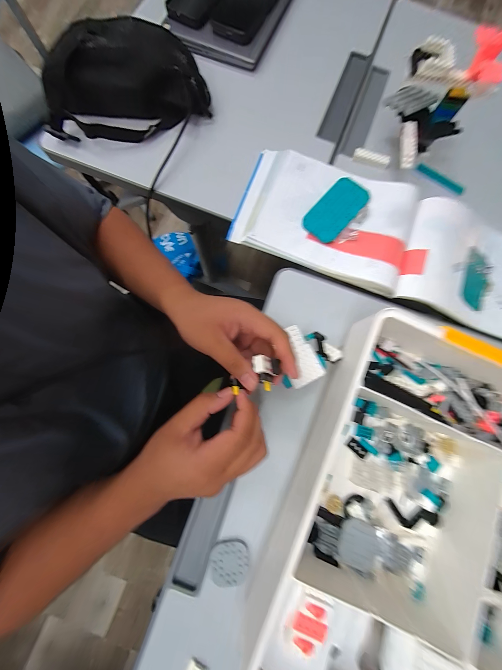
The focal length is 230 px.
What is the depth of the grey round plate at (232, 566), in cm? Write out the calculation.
Opposite edges: (229, 538), (229, 587)
Physical size ≈ 6.2 cm
Size in the image = 587 - 538 = 49 px
Depth = focal length × physical size / size in the image = 230 × 6.2 / 49 = 29.1 cm
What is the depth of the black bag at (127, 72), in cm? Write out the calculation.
Opposite edges: (41, 80), (205, 80)
Physical size ≈ 27.6 cm
Size in the image = 205 - 41 = 164 px
Depth = focal length × physical size / size in the image = 230 × 27.6 / 164 = 38.7 cm
